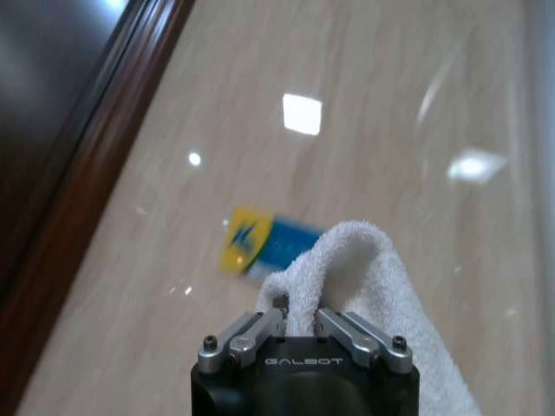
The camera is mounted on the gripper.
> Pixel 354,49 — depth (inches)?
Depth: 15.1 in.
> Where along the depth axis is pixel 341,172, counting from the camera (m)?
I'd say 0.328 m.
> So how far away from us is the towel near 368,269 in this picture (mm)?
Around 196 mm.
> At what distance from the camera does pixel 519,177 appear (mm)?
Looks like 326 mm.
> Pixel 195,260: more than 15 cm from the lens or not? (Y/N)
Y
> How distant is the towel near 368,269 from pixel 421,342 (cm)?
It comes to 4.7 cm.
